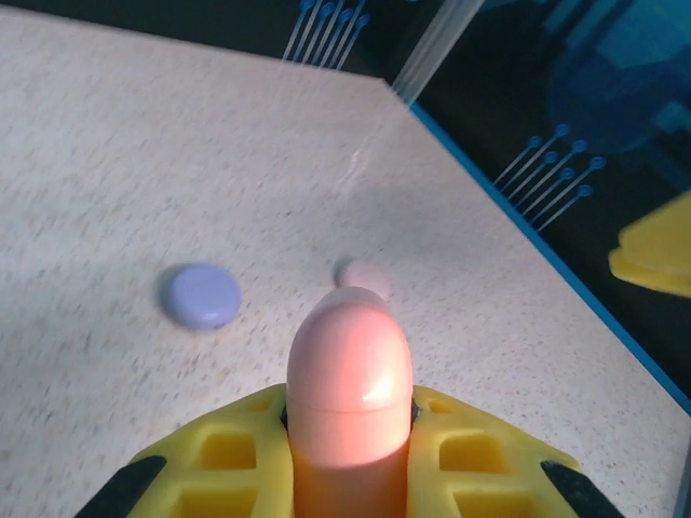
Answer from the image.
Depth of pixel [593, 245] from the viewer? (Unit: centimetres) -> Approximately 63.5 cm
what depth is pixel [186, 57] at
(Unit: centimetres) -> Approximately 48.9 cm
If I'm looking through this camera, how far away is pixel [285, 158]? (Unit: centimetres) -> Approximately 45.7 cm
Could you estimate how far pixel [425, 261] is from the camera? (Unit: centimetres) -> Approximately 46.2 cm
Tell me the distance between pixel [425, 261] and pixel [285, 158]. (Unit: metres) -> Approximately 0.190 m
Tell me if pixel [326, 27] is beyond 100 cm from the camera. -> Nope
